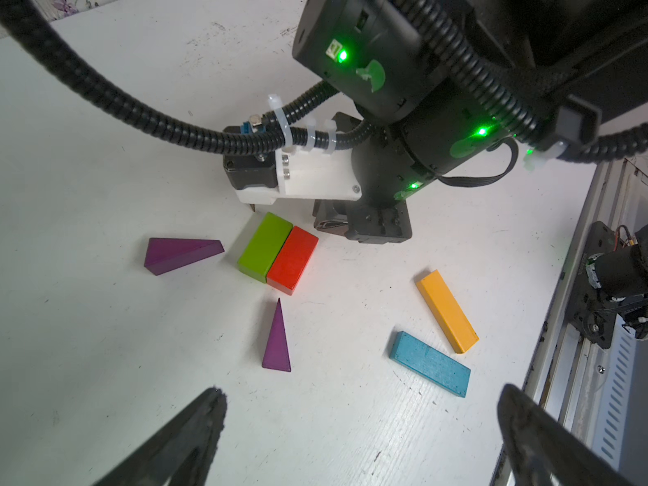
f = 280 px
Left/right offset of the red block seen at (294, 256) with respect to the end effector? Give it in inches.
Close to 2.7 in to the left.
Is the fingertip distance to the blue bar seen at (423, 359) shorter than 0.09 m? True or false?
false
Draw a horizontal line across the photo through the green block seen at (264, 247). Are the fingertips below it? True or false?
True.
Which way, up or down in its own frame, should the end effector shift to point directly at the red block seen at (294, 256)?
In the tool frame, the vertical direction toward the red block seen at (294, 256) is down.
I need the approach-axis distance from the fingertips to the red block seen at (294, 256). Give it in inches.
7.3 in from the fingertips.
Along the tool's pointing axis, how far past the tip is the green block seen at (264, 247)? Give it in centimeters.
Roughly 18.4 cm.
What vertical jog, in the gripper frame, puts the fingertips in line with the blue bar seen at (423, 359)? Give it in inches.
In the gripper's own frame, the vertical correction needed to align with the blue bar seen at (423, 359) is 5.9 in down.
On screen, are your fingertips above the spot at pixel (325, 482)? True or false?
True.
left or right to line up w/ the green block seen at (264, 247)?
For the green block seen at (264, 247), it's left.
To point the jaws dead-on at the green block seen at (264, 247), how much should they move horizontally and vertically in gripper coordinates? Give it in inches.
The gripper should go 3.9 in to the left and 1.6 in down.
